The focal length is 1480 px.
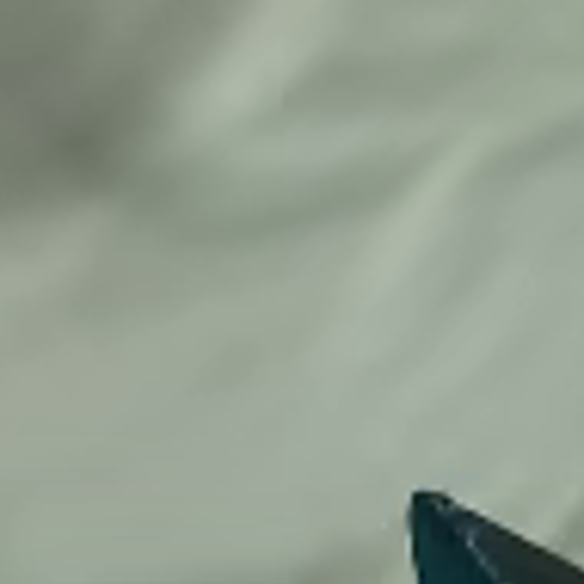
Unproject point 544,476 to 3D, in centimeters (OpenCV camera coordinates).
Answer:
(5.9, 4.3, 35.4)

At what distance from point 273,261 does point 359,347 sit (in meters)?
0.033

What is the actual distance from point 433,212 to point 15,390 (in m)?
0.090

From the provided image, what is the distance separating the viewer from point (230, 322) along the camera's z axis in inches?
11.21

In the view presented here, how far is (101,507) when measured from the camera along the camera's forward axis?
291 millimetres

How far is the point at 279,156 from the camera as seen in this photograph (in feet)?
0.893

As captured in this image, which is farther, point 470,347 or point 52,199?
point 470,347

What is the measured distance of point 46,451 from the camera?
0.278m

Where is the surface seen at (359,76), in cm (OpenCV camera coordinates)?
(1.2, -3.9, 27.2)

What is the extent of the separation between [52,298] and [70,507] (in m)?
0.048

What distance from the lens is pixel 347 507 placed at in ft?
1.070

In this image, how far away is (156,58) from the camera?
0.819 feet

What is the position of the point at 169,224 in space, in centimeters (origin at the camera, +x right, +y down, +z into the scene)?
(-2.2, -1.2, 26.7)

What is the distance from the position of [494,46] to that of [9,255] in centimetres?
10.1

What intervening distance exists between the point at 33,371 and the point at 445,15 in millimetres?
100

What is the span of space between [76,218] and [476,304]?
0.319 feet

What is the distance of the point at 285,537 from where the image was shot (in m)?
0.321

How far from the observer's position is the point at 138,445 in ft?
0.945

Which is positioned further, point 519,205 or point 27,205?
point 519,205

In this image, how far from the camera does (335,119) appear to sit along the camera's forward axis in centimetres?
27.4
